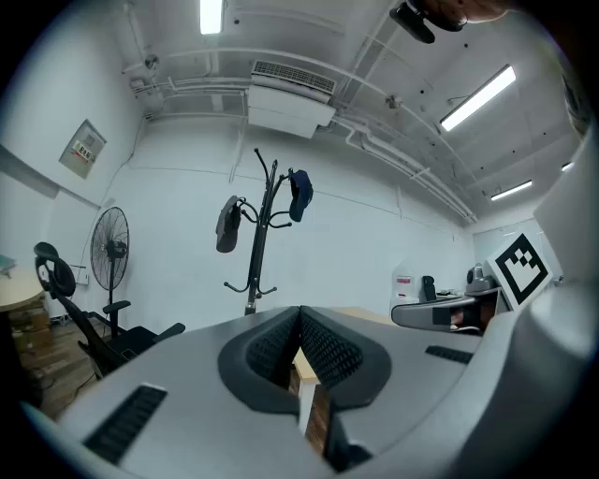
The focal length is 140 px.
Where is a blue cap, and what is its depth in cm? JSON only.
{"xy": [299, 192], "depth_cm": 67.1}
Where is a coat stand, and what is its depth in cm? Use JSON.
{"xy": [260, 238], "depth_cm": 66.6}
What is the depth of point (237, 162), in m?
1.604
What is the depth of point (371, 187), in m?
2.007
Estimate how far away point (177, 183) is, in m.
1.373
